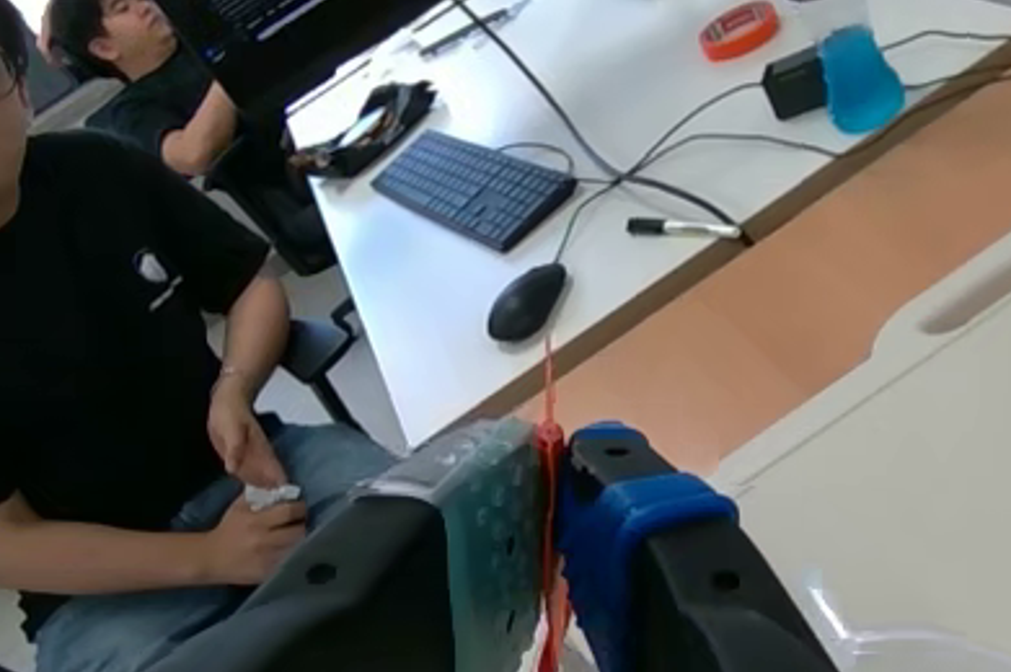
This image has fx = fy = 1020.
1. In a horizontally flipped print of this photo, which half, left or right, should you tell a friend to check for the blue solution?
Left.
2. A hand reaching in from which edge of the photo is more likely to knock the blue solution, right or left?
Right.
